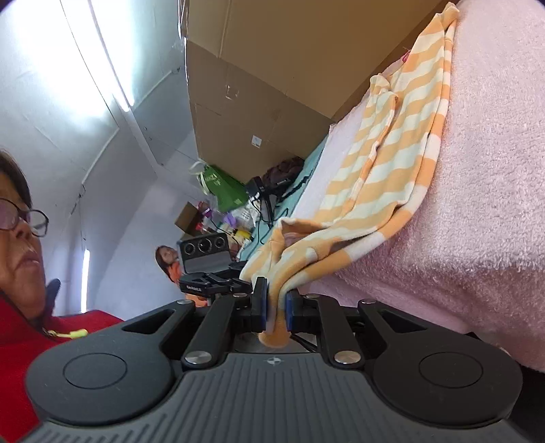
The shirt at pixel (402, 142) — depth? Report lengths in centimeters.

21.4 centimeters

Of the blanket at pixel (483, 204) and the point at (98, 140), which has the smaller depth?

the blanket at pixel (483, 204)

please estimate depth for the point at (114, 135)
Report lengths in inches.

61.2 inches

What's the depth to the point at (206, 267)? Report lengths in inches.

15.2 inches

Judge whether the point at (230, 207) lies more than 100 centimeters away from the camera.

yes

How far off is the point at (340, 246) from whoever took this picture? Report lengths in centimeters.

12.6 centimeters

